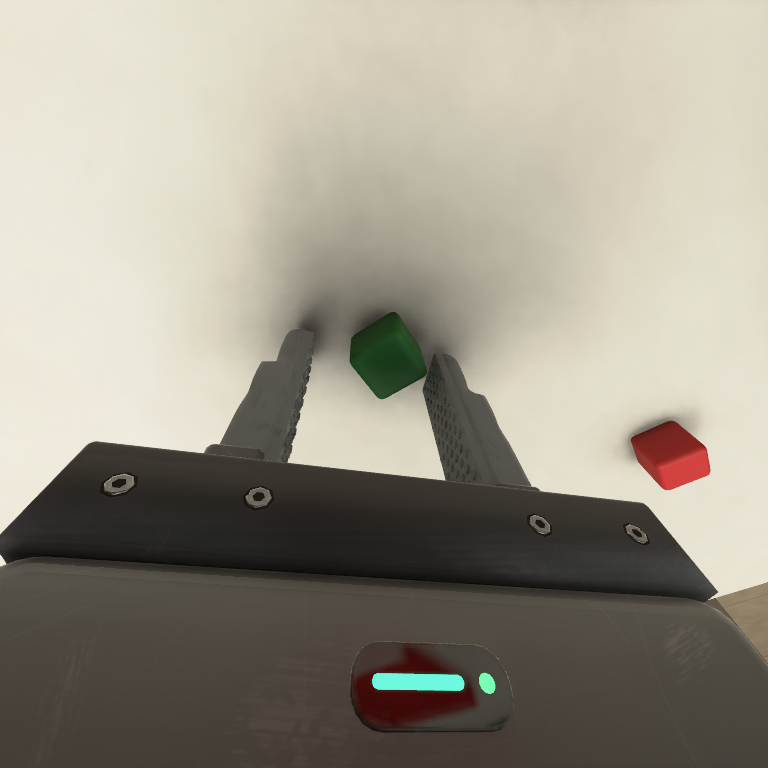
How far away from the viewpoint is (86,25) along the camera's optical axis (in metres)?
0.099

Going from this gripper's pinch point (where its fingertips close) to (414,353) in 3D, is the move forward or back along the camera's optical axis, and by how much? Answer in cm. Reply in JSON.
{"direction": "back", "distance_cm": 1.8}

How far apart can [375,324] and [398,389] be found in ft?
0.094

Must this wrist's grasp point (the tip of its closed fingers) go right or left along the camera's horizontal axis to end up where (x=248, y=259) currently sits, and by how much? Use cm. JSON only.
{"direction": "left", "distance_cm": 4.7}

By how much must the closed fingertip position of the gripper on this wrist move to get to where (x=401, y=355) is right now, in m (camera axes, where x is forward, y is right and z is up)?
(-0.019, 0.012, 0.001)

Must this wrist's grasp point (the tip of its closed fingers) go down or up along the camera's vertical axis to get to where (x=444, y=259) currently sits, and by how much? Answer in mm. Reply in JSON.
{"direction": "up", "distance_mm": 40}

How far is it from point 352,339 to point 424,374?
0.034 metres

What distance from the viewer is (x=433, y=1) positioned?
10.0cm

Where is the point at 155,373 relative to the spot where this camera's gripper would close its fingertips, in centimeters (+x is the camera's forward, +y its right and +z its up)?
(0.6, -9.8, -0.5)

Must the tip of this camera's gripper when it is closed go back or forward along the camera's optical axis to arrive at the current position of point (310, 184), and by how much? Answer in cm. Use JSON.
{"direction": "back", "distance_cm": 3.0}

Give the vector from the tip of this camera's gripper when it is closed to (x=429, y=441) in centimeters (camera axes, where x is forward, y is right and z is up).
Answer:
(3.7, 3.0, -4.1)

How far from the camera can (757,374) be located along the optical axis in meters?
0.176

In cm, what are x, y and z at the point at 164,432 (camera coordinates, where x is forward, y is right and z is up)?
(17.7, -11.1, -2.5)

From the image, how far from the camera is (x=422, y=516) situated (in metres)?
0.061

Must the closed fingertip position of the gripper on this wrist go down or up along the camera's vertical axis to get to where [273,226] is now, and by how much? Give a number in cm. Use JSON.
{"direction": "up", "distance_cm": 4.9}

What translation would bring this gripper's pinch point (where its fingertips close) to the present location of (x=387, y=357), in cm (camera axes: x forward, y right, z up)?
(-1.9, 0.7, 0.1)

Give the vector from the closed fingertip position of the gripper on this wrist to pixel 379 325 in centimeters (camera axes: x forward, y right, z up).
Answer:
(-1.1, 0.4, 1.4)

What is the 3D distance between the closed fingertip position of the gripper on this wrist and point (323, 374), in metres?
0.026

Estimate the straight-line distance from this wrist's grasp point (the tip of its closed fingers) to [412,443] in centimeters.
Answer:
6.0

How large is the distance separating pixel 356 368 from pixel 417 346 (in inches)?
1.17
